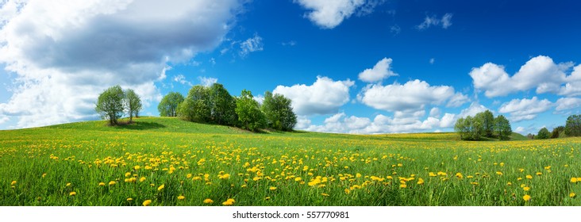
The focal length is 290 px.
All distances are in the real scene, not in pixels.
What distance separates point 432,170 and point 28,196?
7.18 m

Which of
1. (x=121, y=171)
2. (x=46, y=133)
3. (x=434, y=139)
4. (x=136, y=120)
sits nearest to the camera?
(x=121, y=171)

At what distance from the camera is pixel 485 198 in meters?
3.80

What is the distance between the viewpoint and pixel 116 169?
5527mm

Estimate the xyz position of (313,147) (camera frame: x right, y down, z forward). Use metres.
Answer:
(1.18, 1.82, 14.85)

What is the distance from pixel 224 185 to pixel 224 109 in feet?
210

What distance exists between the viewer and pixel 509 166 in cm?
677

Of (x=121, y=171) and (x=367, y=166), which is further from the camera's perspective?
(x=367, y=166)

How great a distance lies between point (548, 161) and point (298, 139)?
19.6 meters

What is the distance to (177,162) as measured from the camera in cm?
627

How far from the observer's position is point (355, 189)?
3984mm

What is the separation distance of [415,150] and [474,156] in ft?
13.3

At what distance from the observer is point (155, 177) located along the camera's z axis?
4539 mm

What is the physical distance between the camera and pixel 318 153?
34.6 ft

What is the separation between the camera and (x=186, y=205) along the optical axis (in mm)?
3387

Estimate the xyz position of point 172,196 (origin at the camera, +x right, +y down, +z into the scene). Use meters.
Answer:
(-1.55, 1.12, 3.87)

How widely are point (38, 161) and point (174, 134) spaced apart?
90.5ft

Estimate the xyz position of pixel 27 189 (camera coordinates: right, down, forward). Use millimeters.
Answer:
(-3747, 1125, 4188)

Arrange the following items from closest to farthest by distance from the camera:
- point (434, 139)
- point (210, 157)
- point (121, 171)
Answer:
point (121, 171) < point (210, 157) < point (434, 139)

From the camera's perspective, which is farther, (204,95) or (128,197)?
(204,95)

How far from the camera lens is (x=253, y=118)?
60.8m

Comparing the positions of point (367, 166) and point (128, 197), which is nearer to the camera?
point (128, 197)

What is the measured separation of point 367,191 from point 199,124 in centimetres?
5636
